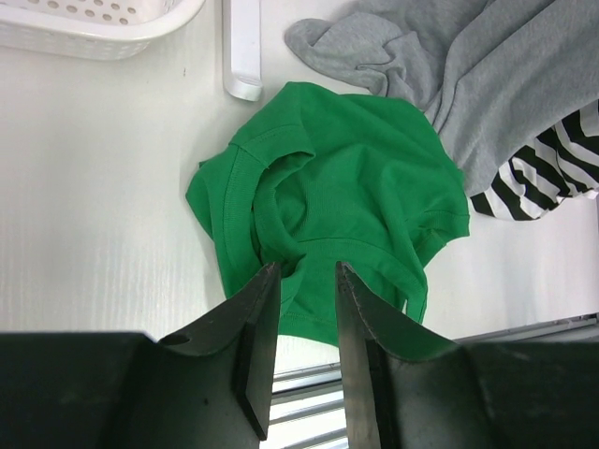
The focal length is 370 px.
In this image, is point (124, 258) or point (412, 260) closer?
point (124, 258)

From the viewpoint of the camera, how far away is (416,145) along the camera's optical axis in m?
0.363

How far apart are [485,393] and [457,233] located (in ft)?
1.247

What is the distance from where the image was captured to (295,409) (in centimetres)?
35.2

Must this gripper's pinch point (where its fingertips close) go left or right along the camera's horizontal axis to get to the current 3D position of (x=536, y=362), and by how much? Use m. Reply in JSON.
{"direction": "right", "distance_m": 0.020}

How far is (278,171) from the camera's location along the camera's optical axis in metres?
0.305

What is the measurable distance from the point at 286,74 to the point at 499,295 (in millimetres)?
413

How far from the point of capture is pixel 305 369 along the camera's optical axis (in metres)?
0.360

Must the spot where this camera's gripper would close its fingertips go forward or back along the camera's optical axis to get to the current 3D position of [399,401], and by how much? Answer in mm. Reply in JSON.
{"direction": "back", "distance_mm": 96}

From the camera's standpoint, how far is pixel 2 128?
0.836ft

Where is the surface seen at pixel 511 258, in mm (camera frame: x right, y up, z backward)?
(304, -49, -532)

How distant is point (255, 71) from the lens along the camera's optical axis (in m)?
0.332

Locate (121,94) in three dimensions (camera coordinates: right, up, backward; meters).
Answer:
(-0.148, 0.105, -0.293)

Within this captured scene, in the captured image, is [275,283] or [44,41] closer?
[275,283]

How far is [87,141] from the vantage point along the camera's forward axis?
0.918ft

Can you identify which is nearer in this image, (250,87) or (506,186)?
(250,87)

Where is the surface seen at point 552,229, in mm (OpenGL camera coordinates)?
(405, -7, -590)

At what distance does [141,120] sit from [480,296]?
0.459 m

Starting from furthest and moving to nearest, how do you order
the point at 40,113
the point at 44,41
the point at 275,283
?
the point at 40,113, the point at 44,41, the point at 275,283

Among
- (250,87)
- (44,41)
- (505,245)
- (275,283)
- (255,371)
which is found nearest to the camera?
(255,371)

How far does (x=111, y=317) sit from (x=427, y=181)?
301 mm

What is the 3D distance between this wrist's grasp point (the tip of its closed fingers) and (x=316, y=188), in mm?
178

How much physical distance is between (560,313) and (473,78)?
16.80 inches

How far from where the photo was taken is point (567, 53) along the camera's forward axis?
35.0 cm

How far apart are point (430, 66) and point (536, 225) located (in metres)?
0.326

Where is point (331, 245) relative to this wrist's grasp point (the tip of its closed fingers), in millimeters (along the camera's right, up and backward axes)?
(26, -1, -206)

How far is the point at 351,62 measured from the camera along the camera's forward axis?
1.270 feet
